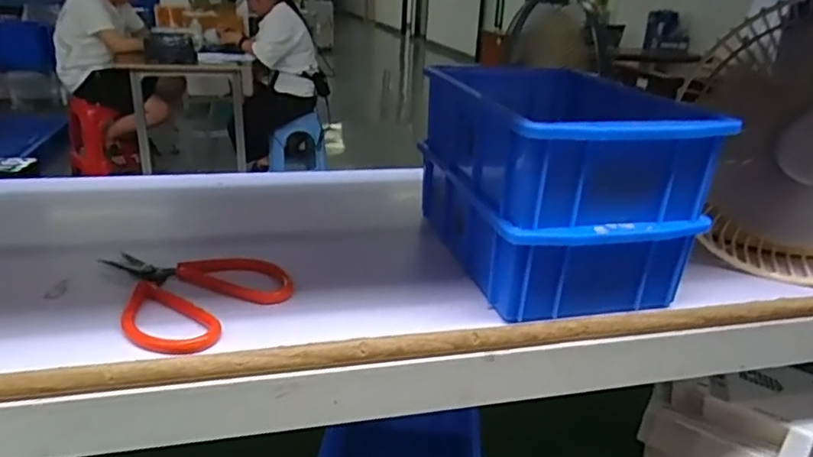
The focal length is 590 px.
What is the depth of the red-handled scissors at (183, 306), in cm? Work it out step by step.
Edges: (99, 261), (281, 267)
Physical size across the view ≈ 11.3 cm
Apparent size = √((281 − 99)² + (267 − 261)²) = 182 px
Depth = focal length × physical size / apparent size = 590 × 11.3 / 182 = 36.6 cm
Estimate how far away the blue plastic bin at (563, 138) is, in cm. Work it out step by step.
Edges: (428, 118), (741, 128)
Physical size across the view ≈ 21.4 cm
Apparent size = √((741 − 428)² + (128 − 118)²) = 313 px
Depth = focal length × physical size / apparent size = 590 × 21.4 / 313 = 40.3 cm
